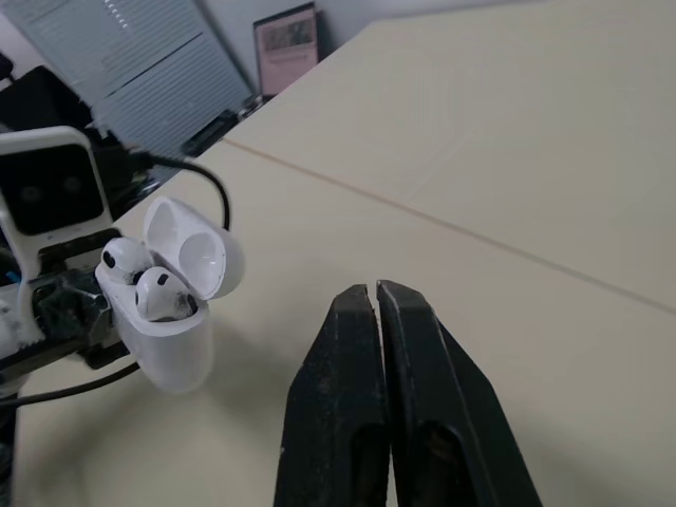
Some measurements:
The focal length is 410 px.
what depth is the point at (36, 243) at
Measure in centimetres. 20.0 centimetres.
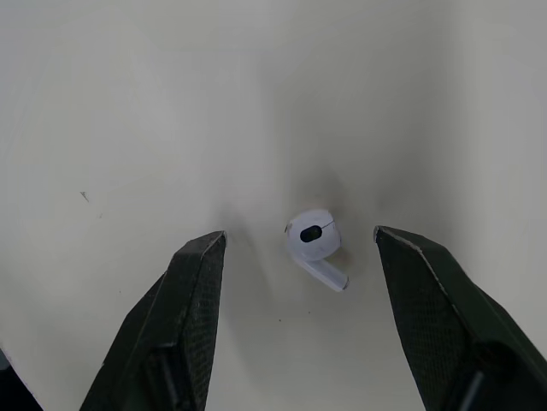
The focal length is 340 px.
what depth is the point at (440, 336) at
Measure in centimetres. 6.6 centimetres.
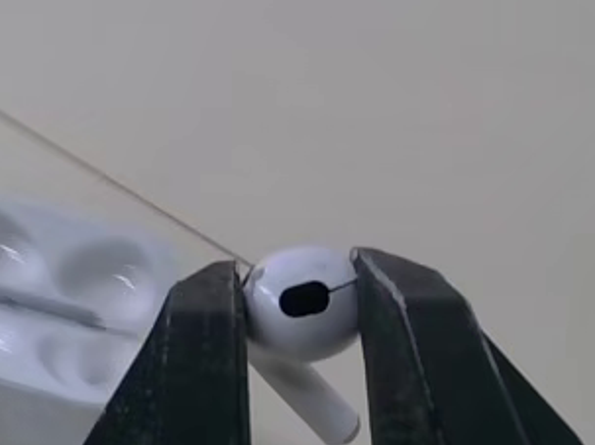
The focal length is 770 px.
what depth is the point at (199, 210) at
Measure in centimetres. 37.4 centimetres.
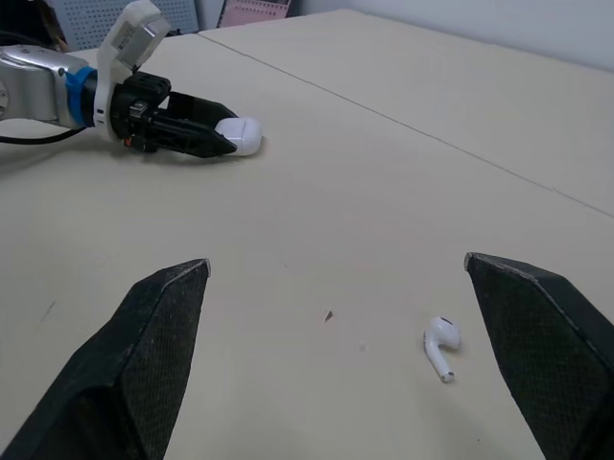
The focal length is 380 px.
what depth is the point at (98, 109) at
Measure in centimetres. 30.6 centimetres.
